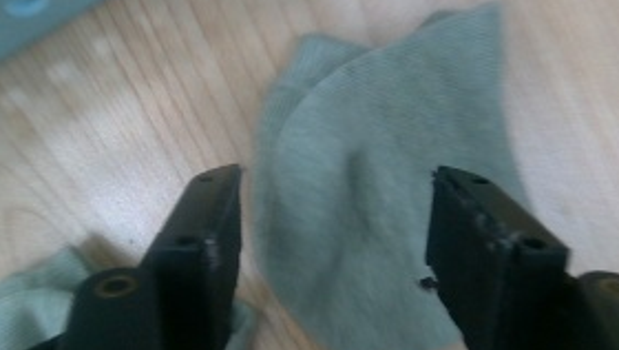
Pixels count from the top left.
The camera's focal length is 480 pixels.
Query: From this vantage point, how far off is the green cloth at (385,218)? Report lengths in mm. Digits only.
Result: 128
